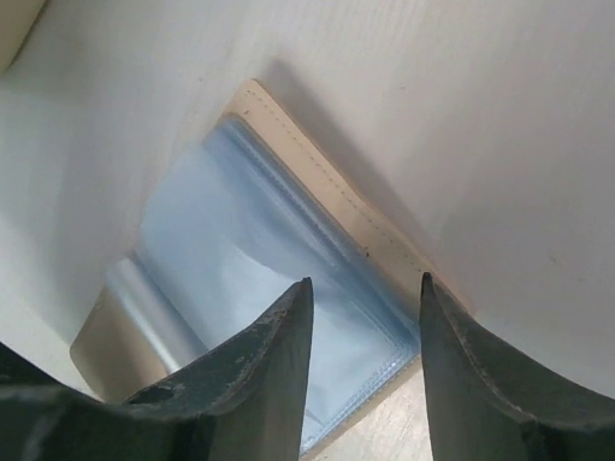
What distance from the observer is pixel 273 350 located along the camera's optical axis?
9.5 centimetres

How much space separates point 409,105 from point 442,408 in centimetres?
8.9

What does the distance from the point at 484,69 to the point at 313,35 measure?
58 mm

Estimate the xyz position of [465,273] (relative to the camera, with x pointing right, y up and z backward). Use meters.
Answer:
(0.045, -0.013, -0.145)

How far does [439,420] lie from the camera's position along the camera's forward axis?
0.346ft

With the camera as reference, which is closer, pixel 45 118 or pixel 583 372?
pixel 583 372

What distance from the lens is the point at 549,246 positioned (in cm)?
13.2

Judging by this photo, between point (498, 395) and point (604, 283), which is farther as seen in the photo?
point (604, 283)

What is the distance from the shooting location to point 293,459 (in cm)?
10.9

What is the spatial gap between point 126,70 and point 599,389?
0.671 ft

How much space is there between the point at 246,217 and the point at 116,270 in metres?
0.070

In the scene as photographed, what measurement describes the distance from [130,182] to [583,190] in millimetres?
173

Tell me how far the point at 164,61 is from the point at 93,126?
5.0 cm

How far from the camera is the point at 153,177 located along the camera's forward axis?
0.707ft

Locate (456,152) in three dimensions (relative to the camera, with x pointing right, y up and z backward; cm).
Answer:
(4.3, 2.2, -14.4)

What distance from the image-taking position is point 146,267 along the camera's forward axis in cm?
21.0

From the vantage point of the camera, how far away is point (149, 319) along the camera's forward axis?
20.4 cm

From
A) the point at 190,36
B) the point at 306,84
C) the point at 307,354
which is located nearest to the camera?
the point at 307,354

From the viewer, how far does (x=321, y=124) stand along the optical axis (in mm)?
169

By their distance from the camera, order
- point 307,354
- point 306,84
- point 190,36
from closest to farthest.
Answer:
1. point 307,354
2. point 306,84
3. point 190,36

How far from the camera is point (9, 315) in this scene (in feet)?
0.926

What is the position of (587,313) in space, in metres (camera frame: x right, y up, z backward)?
(0.073, -0.022, -0.127)
